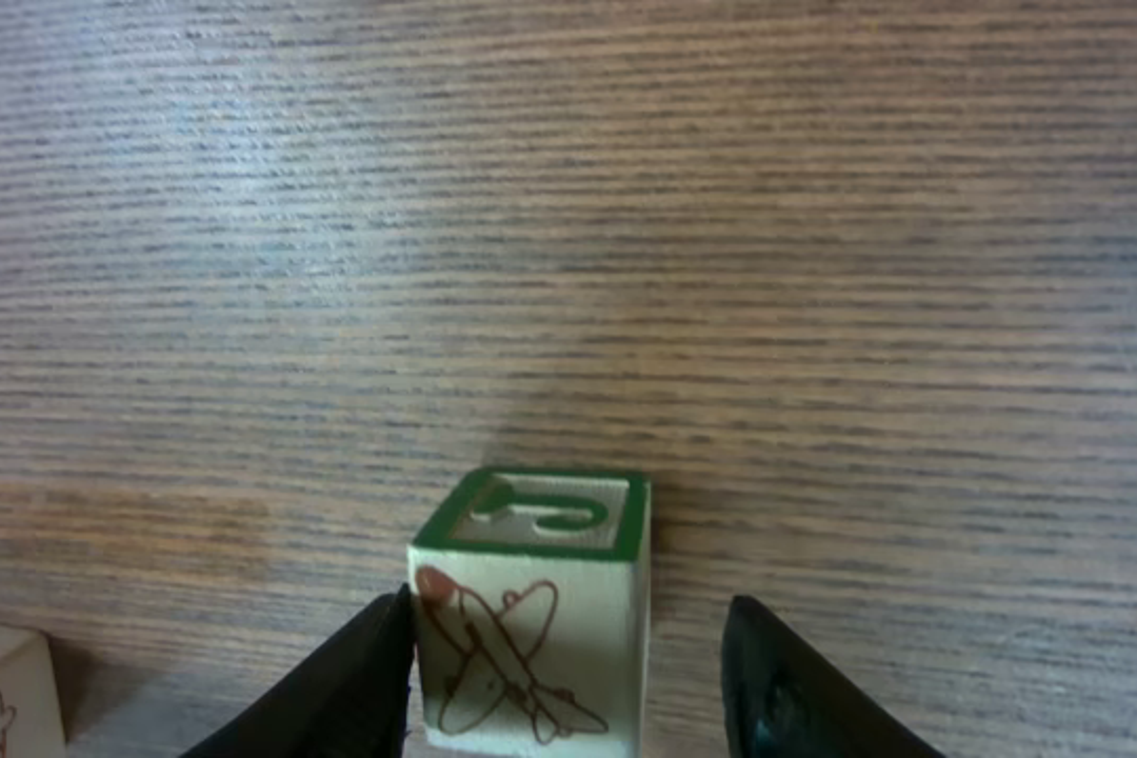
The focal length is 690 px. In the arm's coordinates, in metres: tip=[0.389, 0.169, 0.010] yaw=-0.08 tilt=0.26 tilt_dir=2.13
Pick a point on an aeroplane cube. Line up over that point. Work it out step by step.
Aeroplane cube: at (529, 548)
Spot straight below the gripper: (567, 627)
Offset right in the picture ≈ -0.004 m
Offset up in the picture ≈ 0.015 m
Picture right, in the arm's axes = (cos(yaw), sin(yaw)) = (cos(-0.08), sin(-0.08)) = (0.997, -0.080)
Picture up, in the arm's axes = (-sin(yaw), cos(yaw)) = (0.080, 0.997)
Move = offset right × picture right + offset up × picture up = -0.004 × (0.997, -0.080) + 0.015 × (0.080, 0.997) = (-0.003, 0.015) m
New position = tip + move = (0.389, 0.169) + (-0.003, 0.015) = (0.386, 0.184) m
Length of the move = √((-0.003)² + 0.015²) = 0.015 m
Lined up before the move (within 0.02 m)? 0.015 < 0.02, so yes
